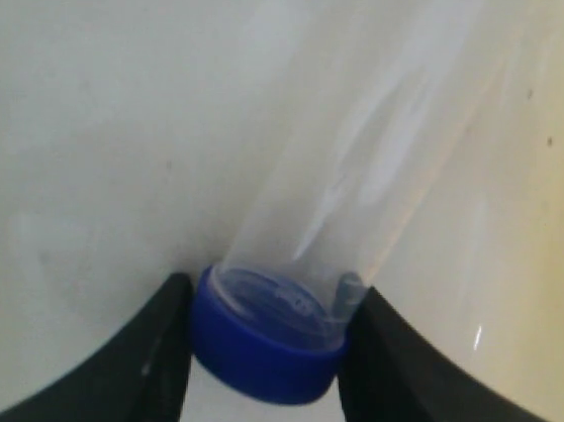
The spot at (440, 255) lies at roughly 11.7 cm from the camera.
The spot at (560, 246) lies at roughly 12.2 cm from the camera.
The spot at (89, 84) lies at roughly 9.6 cm from the camera.
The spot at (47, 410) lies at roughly 6.5 cm from the camera.
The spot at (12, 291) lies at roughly 11.2 cm from the camera.
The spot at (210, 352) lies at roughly 9.7 cm from the camera.
